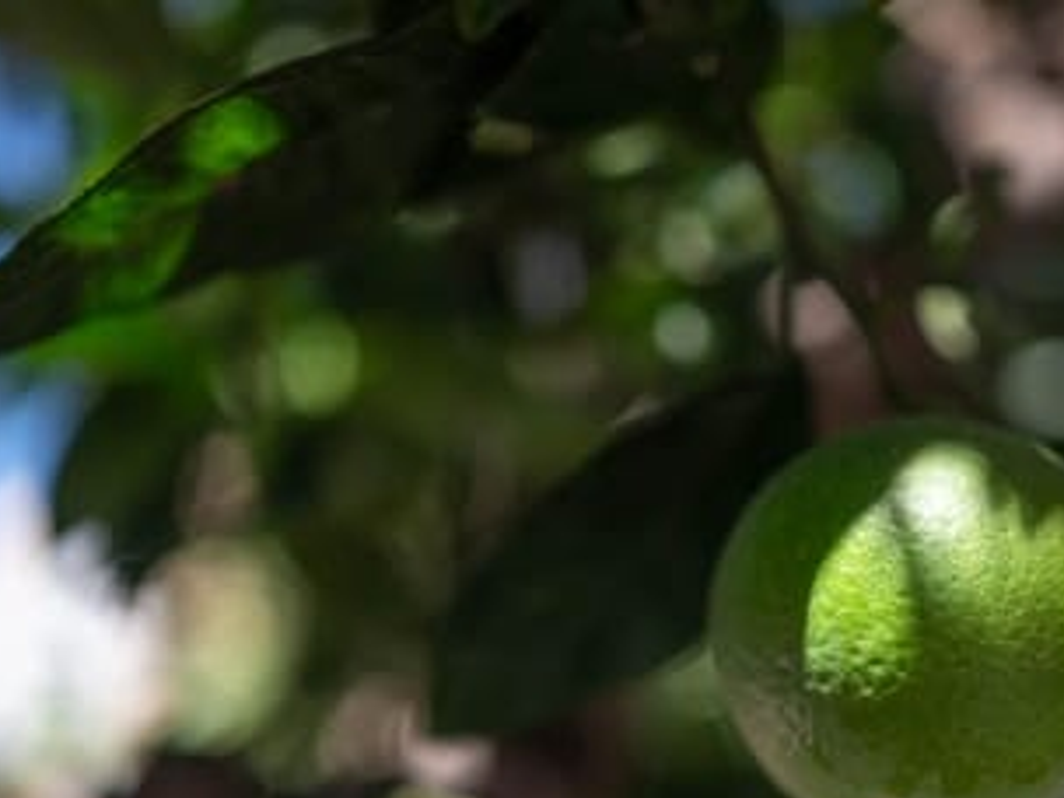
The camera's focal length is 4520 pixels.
> How much distance separates the camera from the fruit stem? Roughly is fine. Write numbers in words.
Sixty-five centimetres
> The fruit stem: how long? Roughly is fine. Write numbers in words.
Five centimetres
